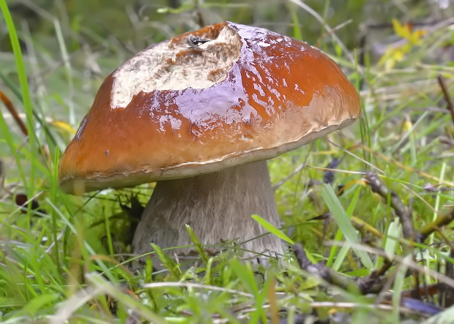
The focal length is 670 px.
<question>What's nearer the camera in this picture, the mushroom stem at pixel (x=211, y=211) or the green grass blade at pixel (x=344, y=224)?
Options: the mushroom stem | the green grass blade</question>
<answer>the green grass blade</answer>
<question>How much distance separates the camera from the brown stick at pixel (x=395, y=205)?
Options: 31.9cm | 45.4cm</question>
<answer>31.9cm</answer>
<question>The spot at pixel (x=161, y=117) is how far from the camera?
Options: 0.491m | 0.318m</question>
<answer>0.318m</answer>
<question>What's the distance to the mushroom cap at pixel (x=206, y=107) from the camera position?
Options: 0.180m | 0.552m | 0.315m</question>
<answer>0.315m</answer>
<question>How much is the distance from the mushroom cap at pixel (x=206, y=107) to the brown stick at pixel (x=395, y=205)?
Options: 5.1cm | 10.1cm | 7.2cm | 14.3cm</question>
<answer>10.1cm</answer>
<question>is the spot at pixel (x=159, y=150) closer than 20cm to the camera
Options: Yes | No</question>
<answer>No</answer>
